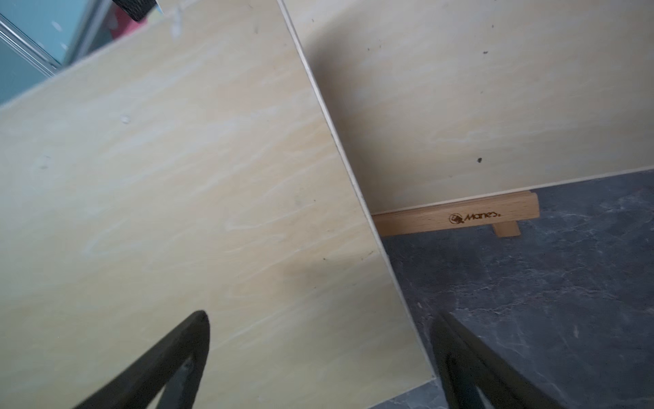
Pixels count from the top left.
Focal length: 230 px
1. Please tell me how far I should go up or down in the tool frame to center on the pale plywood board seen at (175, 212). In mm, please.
Up 18 millimeters.
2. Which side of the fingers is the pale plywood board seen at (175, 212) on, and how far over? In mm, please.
Left 91 millimeters.
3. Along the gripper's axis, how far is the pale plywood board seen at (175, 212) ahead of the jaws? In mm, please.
About 60 millimeters.
